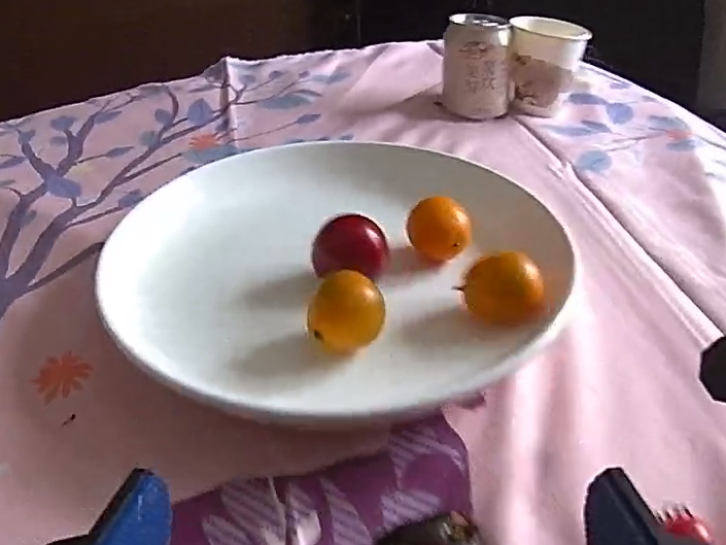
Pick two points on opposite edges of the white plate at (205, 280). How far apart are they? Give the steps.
Actual size ~ 24.3 cm
Edge pixels: (96, 284), (573, 284)
Apparent size = 573 - 96 = 477 px
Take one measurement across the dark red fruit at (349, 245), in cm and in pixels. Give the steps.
Actual size ~ 4.1 cm
Edge pixels: (312, 245), (388, 245)
Apparent size = 388 - 312 = 76 px
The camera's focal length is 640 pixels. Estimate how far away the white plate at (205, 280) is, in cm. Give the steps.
Depth = focal length * actual size / apparent size = 640 * 24.3 / 477 = 32.6 cm
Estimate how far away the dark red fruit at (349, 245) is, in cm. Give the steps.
Depth = focal length * actual size / apparent size = 640 * 4.1 / 76 = 34.5 cm
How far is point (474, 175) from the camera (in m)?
0.41
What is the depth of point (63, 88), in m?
1.07
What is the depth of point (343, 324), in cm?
28.6
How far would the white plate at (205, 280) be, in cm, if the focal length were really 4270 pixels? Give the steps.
Depth = focal length * actual size / apparent size = 4270 * 24.3 / 477 = 217.5 cm
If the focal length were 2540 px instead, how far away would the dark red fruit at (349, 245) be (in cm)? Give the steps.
Depth = focal length * actual size / apparent size = 2540 * 4.1 / 76 = 137.0 cm
